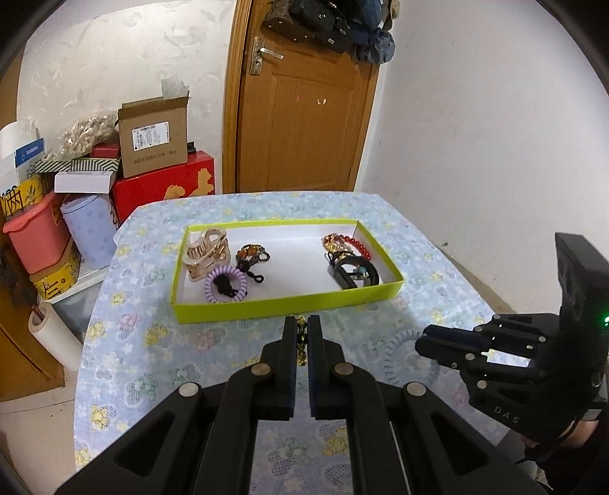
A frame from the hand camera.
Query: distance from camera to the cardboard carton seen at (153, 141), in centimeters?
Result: 58.7 cm
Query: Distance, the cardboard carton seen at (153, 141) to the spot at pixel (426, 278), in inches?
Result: 33.3 in
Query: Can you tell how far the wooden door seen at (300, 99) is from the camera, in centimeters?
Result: 92.1 cm
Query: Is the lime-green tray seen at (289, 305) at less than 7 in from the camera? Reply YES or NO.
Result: NO
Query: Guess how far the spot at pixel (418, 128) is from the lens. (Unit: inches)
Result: 42.7 in
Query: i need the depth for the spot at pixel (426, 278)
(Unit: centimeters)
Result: 34.2 cm
